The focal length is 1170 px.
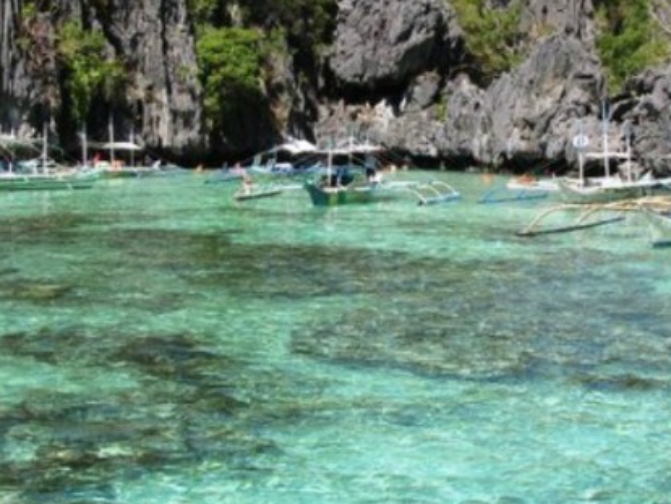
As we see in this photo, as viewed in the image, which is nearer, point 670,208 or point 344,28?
point 670,208

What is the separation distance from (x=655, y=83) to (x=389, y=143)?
2607cm

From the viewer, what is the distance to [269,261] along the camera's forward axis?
80.6ft

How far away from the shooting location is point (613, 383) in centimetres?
1300

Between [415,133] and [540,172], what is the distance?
12629 millimetres

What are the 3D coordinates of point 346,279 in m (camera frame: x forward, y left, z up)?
(21.79, -0.21, -0.50)

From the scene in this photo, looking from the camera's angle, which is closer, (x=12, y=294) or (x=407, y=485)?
(x=407, y=485)

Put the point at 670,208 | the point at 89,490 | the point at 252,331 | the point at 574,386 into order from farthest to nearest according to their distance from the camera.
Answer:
the point at 670,208, the point at 252,331, the point at 574,386, the point at 89,490

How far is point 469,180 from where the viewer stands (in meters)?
59.6

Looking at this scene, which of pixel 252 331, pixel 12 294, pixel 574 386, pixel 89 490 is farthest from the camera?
pixel 12 294

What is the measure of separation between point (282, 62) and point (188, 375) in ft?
203

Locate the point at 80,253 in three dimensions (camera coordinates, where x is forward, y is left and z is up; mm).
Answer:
(25547, 5430, -3)

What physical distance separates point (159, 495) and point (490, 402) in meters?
4.11

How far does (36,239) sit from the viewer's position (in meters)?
28.5

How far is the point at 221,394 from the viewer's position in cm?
1276

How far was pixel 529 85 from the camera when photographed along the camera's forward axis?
66018 millimetres

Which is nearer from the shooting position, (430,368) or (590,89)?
(430,368)

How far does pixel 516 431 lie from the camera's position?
11.1 meters

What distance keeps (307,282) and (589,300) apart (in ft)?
17.2

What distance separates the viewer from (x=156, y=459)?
1034cm

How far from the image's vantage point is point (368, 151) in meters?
64.1

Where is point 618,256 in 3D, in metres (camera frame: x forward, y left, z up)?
(24.76, -6.09, -0.10)

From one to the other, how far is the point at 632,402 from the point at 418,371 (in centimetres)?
267
